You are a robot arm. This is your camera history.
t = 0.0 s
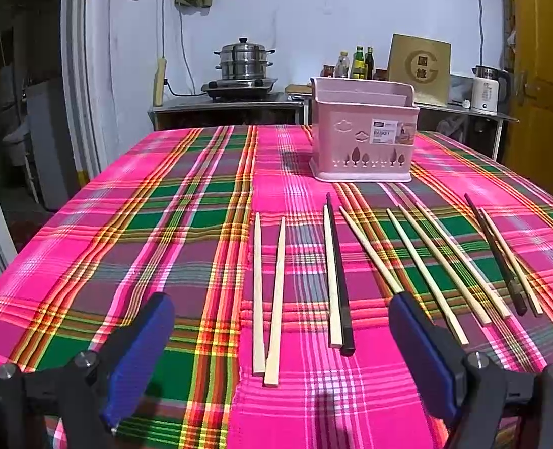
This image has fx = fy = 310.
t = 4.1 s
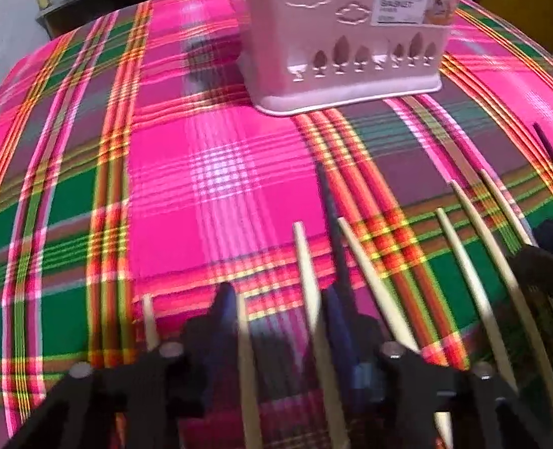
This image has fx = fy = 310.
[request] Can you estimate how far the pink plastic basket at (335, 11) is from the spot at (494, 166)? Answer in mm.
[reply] Roughly 131 millimeters
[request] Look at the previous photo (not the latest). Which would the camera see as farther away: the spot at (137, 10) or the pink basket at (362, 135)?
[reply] The spot at (137, 10)
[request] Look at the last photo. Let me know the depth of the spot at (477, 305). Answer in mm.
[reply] Roughly 116 millimeters
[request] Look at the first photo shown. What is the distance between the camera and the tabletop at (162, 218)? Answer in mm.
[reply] Roughly 328 millimeters
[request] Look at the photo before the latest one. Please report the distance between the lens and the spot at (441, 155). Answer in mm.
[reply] Roughly 543 millimeters
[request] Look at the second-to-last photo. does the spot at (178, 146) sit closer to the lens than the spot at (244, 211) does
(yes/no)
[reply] No
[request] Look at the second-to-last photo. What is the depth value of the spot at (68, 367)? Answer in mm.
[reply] Roughly 63 millimeters
